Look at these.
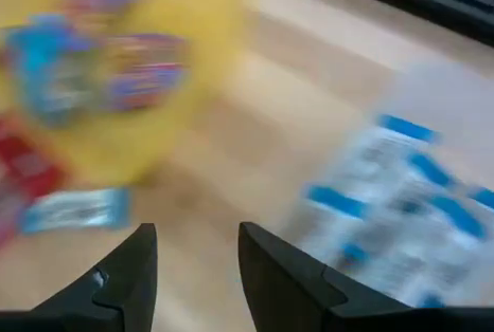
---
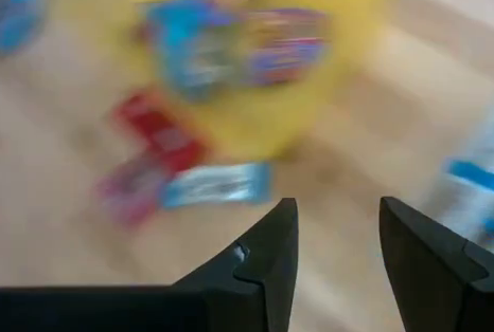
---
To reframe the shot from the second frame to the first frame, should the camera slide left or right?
Right
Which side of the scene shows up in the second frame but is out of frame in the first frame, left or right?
Left
